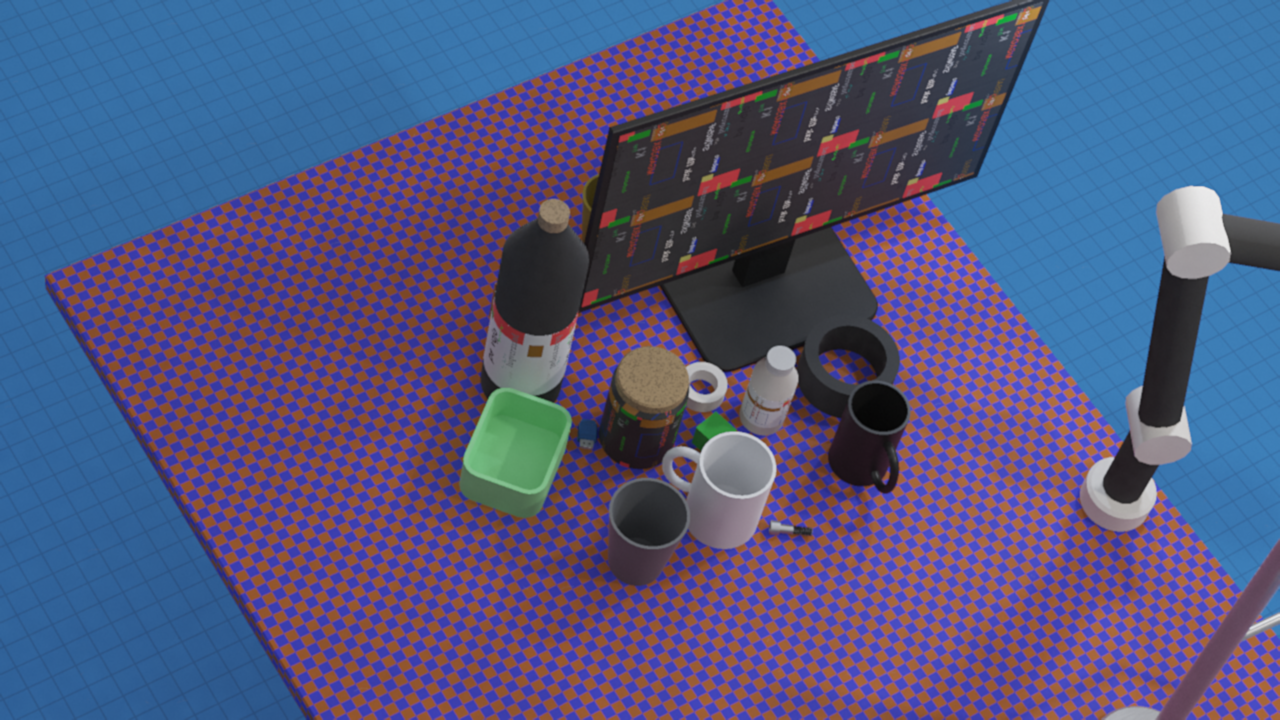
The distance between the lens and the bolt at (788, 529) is 288cm.
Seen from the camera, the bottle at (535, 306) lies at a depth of 275cm.
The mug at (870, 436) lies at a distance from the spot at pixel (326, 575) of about 58cm.
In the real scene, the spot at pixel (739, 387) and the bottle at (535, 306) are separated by 33cm, point to point.
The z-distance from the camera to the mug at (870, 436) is 285cm.
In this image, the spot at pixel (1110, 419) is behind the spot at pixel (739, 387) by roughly 93cm.
